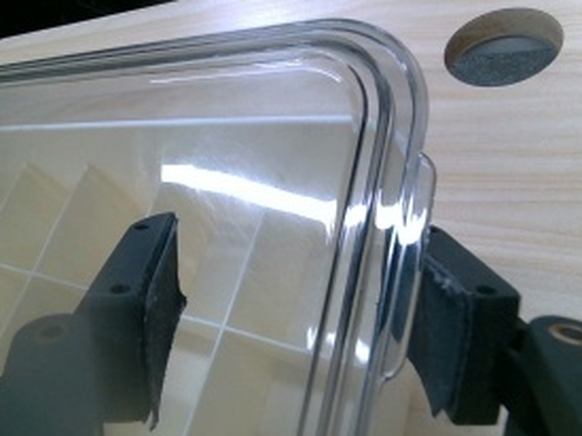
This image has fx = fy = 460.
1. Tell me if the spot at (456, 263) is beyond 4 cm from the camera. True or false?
true
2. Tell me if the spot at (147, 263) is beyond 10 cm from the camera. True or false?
false
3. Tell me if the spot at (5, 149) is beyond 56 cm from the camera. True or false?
false
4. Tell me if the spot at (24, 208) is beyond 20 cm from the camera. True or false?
true
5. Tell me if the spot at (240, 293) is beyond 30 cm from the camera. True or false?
false
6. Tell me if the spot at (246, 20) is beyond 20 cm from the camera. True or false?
true
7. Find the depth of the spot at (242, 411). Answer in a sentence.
The photo places the spot at (242, 411) at a depth of 16.9 cm.
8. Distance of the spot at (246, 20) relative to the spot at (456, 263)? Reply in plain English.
Straight-line distance, the spot at (456, 263) to the spot at (246, 20): 29.0 cm.
